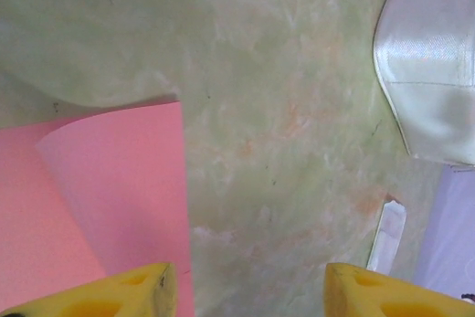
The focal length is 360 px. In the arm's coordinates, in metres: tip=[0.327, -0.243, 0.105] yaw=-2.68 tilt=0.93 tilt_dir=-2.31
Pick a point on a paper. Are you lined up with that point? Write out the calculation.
Paper: pixel (66, 205)
Spot straight below the gripper: (84, 185)
Error right in the picture ~ -0.008 m
Error up in the picture ~ -0.006 m
Picture right, in the arm's axes = (cos(yaw), sin(yaw)) = (cos(-2.68), sin(-2.68)) = (-0.895, -0.445)
Picture up, in the arm's axes = (-sin(yaw), cos(yaw)) = (0.445, -0.895)
Move = error right * picture right + error up * picture up = -0.008 * (-0.895, -0.445) + (-0.006) * (0.445, -0.895) = (0.004, 0.009) m
Target = tip + move = (0.327, -0.243) + (0.004, 0.009) = (0.331, -0.234) m
Distance to move = sqrt(0.004**2 + 0.009**2) = 0.010 m
Lined up (within 0.02 m)? 0.010 < 0.02, so yes
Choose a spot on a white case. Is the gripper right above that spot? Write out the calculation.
White case: pixel (453, 31)
Spot straight below the gripper: (84, 185)
Error right in the picture ~ 0.281 m
Error up in the picture ~ 0.080 m
Picture right, in the arm's axes = (cos(yaw), sin(yaw)) = (cos(-2.68), sin(-2.68)) = (-0.895, -0.445)
Picture up, in the arm's axes = (-sin(yaw), cos(yaw)) = (0.445, -0.895)
Move = error right * picture right + error up * picture up = 0.281 * (-0.895, -0.445) + 0.080 * (0.445, -0.895) = (-0.216, -0.197) m
Target = tip + move = (0.327, -0.243) + (-0.216, -0.197) = (0.111, -0.440) m
Distance to move = sqrt((-0.216)**2 + (-0.197)**2) = 0.292 m
Lined up (within 0.02 m)? 0.292 >= 0.02, so no
